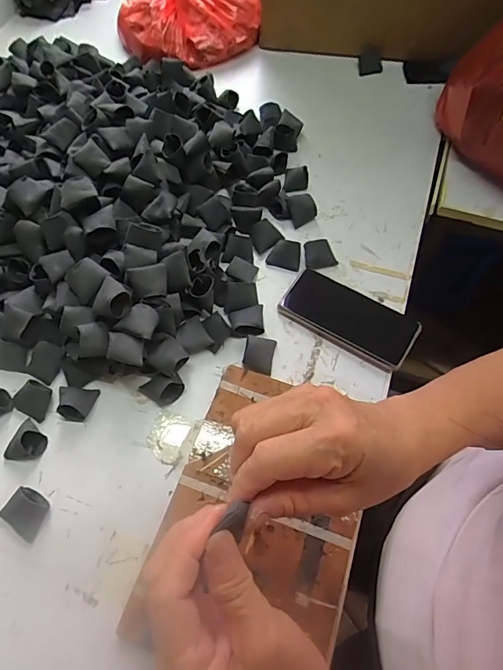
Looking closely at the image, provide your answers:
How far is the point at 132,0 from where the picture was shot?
0.810 metres

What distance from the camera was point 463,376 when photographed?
0.311m

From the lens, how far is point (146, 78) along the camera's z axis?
706 millimetres

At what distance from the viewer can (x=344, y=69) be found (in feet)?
2.483

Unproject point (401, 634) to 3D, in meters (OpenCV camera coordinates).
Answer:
(0.127, 0.253, 0.363)

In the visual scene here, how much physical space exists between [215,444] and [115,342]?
0.149m

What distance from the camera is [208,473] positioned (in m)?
0.439

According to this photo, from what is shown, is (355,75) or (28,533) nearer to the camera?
(28,533)

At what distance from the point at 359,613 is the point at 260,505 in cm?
39.9

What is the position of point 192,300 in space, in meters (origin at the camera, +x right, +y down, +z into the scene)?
(-0.072, -0.042, 0.523)

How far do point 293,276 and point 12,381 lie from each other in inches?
14.44

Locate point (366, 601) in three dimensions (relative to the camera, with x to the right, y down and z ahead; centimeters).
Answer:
(13.5, 31.4, 50.6)

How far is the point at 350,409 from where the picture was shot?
21.9 cm

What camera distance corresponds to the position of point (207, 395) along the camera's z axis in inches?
19.48

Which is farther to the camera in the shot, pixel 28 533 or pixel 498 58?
pixel 498 58

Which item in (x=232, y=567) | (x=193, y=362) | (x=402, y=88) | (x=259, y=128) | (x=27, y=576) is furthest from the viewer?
(x=402, y=88)

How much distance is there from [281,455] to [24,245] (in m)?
0.475

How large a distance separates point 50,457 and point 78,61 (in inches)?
26.17

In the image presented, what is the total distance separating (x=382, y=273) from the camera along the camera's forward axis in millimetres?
571

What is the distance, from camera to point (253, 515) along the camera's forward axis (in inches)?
8.50

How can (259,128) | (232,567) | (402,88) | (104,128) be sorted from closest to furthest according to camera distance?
(232,567) < (104,128) < (259,128) < (402,88)

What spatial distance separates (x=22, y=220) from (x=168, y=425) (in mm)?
310
